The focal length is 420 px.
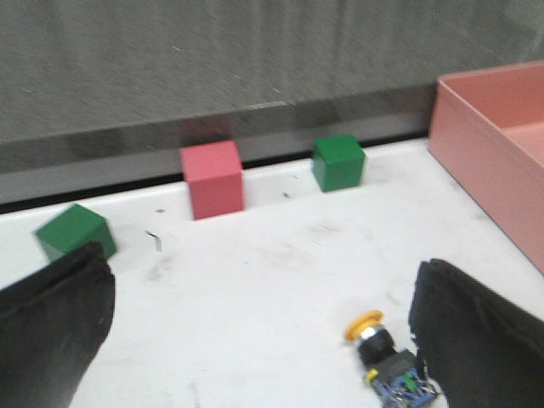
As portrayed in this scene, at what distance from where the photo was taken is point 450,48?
0.581 m

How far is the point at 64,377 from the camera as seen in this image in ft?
0.261

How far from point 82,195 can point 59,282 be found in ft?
1.516

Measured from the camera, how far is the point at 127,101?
48.5 cm

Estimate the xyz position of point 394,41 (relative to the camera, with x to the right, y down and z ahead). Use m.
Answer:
(0.176, -0.207, 0.603)

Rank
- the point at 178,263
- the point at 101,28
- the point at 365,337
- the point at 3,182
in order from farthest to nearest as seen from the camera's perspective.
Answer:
the point at 101,28 → the point at 3,182 → the point at 178,263 → the point at 365,337

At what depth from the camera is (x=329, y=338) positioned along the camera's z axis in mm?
361

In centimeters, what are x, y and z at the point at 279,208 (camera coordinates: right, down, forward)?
(0.8, 2.7, 48.0)

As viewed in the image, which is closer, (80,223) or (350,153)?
(80,223)

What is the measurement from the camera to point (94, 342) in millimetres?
90

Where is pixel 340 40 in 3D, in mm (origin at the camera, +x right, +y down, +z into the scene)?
(99, -210, 609)

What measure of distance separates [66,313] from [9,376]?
15 millimetres

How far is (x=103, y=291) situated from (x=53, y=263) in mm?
14

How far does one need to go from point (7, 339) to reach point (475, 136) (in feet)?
1.546

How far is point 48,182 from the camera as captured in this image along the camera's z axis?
0.475 meters

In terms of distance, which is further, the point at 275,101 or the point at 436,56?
the point at 436,56

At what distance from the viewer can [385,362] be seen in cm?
31.9

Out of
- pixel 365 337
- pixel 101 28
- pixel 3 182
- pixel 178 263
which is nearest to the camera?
pixel 365 337

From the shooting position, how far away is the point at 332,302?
38.8cm

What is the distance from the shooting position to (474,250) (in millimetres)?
427

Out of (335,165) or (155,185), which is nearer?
(335,165)

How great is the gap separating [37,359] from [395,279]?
37.5 cm

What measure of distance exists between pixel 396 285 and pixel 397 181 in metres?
0.152
